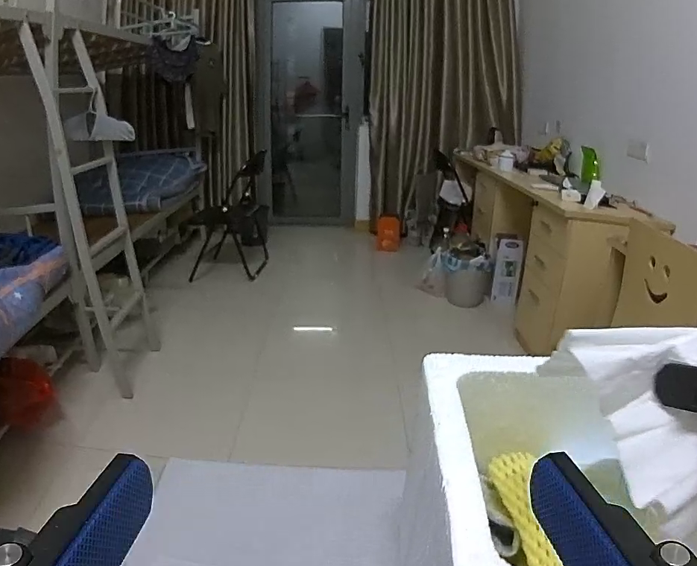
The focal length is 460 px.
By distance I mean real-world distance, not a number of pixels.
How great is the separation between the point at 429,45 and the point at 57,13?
105.99 inches

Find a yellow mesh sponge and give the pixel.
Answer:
(512, 482)

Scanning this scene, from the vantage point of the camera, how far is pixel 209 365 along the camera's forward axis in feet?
6.14

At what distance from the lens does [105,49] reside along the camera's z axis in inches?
80.98

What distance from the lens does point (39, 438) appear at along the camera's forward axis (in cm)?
132.6

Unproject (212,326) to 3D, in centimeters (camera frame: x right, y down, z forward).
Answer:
(-67.0, 20.9, 218.4)

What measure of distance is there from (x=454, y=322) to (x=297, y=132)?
7.079ft

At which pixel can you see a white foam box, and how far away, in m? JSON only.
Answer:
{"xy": [449, 557], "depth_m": 0.151}

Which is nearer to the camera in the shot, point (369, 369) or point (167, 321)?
point (369, 369)

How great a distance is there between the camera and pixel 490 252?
2.51m

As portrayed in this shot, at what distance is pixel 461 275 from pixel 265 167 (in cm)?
203.0

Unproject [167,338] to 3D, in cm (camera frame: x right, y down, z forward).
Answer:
(-86.5, 25.5, 206.3)

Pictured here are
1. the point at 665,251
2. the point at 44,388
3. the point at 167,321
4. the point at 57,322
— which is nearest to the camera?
the point at 665,251

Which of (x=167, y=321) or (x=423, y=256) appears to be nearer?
(x=167, y=321)

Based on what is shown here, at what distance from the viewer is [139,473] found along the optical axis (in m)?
0.10

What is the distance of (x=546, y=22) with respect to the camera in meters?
2.66

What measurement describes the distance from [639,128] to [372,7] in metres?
2.28

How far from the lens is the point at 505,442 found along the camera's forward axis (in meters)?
0.28

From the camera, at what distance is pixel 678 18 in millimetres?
1344
